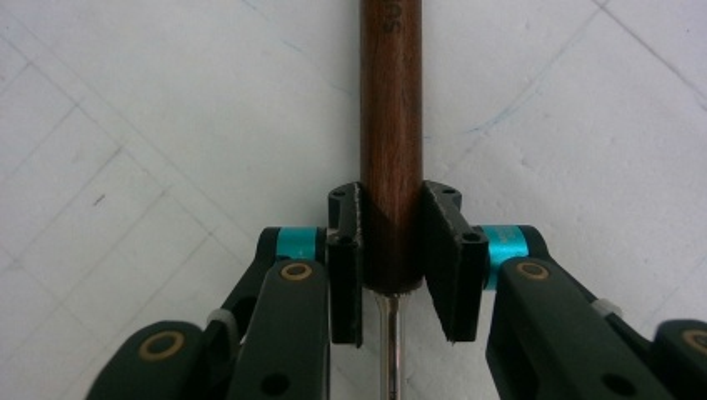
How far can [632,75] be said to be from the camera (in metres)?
0.108

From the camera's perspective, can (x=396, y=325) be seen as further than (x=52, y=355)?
No

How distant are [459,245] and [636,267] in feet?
0.253

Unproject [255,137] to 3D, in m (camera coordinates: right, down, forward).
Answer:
(-0.030, -0.019, 0.110)

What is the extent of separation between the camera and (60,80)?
0.112 m

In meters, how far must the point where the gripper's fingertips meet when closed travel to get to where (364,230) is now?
0.026

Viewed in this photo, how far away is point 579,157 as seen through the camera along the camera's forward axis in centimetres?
10.8

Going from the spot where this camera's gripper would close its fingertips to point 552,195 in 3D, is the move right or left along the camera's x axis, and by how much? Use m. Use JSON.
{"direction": "right", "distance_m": 0.051}

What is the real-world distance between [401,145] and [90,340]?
0.364 ft

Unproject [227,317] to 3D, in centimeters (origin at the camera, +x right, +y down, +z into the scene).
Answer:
(-2.2, 2.1, 6.4)

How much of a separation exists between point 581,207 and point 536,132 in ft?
0.086

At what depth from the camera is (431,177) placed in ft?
0.357

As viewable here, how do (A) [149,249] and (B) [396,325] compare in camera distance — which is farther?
(A) [149,249]

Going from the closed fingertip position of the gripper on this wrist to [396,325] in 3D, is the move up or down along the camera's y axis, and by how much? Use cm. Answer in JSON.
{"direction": "down", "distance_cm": 2.3}

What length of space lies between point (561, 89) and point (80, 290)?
0.520ft

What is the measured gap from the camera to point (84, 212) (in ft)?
0.365

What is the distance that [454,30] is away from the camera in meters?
0.109

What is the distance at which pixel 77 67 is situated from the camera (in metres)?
0.112

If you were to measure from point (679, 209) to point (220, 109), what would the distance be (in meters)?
0.141

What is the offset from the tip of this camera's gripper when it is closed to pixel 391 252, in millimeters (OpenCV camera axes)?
(0, 6, -29)

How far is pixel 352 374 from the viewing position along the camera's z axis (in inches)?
4.27

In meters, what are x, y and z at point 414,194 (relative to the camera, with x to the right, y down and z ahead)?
(0.014, -0.001, 0.086)

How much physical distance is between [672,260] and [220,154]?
13.9cm

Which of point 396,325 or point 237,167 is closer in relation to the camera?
point 396,325

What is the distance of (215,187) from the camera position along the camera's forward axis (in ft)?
0.362
